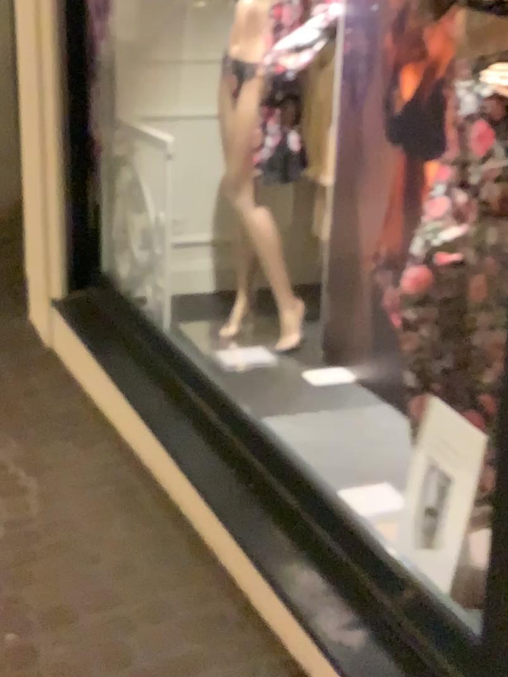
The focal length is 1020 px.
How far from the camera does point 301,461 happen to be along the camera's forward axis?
2.85 meters

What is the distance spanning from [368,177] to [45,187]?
168cm

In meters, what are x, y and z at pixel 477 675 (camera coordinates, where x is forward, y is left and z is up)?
(1.94, -0.41, -0.61)

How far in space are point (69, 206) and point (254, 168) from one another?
3.45 feet

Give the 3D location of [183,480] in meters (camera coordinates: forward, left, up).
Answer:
(3.03, 0.21, -0.42)

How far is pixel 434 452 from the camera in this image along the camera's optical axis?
2.42m

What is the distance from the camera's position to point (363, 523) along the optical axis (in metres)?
2.39

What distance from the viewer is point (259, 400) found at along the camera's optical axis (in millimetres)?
3430

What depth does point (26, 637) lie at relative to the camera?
2.39 metres

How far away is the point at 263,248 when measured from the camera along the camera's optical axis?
3.91m

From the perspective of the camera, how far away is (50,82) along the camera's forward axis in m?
4.31

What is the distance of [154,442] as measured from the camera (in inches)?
130

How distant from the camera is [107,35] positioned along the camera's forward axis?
4090 mm

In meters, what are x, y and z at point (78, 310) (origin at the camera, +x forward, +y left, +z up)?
(4.38, 0.76, 0.12)

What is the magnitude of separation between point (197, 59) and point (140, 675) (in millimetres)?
2775
